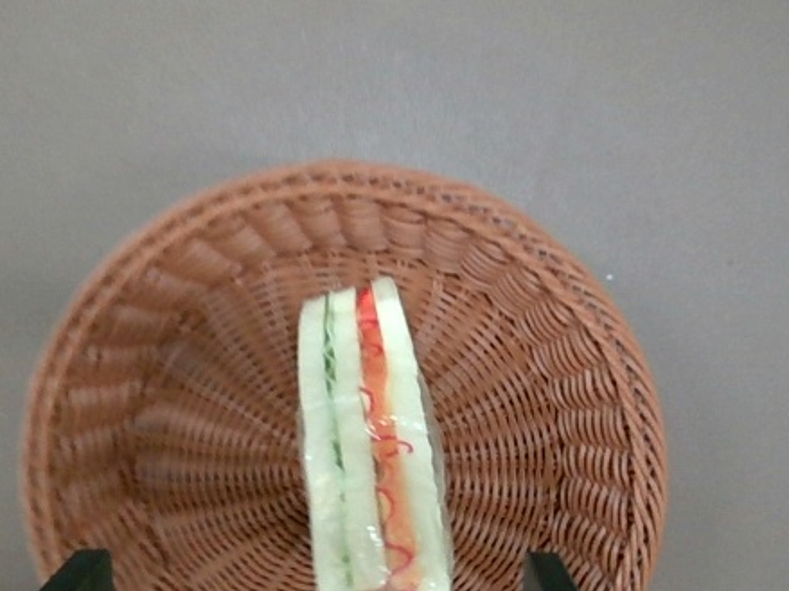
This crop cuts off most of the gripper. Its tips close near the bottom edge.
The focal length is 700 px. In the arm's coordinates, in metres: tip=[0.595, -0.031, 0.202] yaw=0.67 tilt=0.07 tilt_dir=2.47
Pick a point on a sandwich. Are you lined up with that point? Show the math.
Sandwich: pixel (371, 464)
Going straight down, the gripper lands at: (345, 450)
Error right in the picture ≈ 0.009 m
Error up in the picture ≈ -0.005 m
Picture right, in the arm's axes = (cos(yaw), sin(yaw)) = (cos(0.67), sin(0.67)) = (0.784, 0.621)
Picture up, in the arm's axes = (-sin(yaw), cos(yaw)) = (-0.621, 0.784)
Move = error right × picture right + error up × picture up = 0.009 × (0.784, 0.621) + (-0.005) × (-0.621, 0.784) = (0.010, 0.002) m
New position = tip + move = (0.595, -0.031) + (0.010, 0.002) = (0.605, -0.029) m
Length of the move = √(0.010² + 0.002²) = 0.010 m
Lined up (within 0.02 m)? 0.010 < 0.02, so yes
